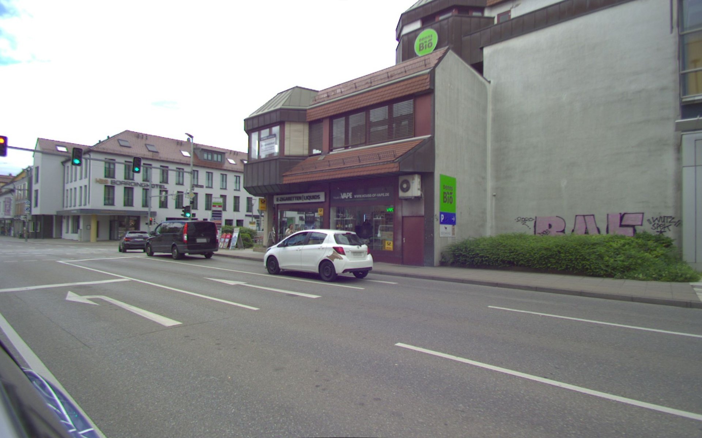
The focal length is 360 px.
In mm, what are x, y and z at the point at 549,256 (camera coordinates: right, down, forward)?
(6790, 1269, 12142)

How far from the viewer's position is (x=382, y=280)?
11.5 metres

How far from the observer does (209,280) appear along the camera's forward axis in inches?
436

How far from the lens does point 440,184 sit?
14.8 metres

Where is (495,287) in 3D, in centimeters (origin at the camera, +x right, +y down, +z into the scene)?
(420, 190, 1019)

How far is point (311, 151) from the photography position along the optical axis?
19003mm

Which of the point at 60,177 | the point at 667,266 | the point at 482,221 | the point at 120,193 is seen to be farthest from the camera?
the point at 60,177

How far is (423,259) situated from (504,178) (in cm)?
715

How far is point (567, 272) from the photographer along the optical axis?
11832 millimetres

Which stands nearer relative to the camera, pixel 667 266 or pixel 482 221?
pixel 667 266

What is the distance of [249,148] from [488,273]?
1450cm

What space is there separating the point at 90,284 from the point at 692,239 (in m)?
18.0

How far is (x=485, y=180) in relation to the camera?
18515 mm

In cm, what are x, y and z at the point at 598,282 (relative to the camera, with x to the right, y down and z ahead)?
(719, 180, 1035)

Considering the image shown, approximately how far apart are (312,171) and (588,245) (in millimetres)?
11505

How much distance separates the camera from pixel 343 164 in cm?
1628

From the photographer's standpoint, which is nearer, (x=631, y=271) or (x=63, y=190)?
(x=631, y=271)

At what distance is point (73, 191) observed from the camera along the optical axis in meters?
47.6

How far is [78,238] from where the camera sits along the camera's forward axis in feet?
146

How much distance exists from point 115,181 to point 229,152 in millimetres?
20455

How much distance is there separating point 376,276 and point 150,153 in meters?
47.5

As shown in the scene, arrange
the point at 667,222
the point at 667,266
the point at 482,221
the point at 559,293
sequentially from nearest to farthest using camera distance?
the point at 559,293 → the point at 667,266 → the point at 667,222 → the point at 482,221

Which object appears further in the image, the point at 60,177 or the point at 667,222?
the point at 60,177
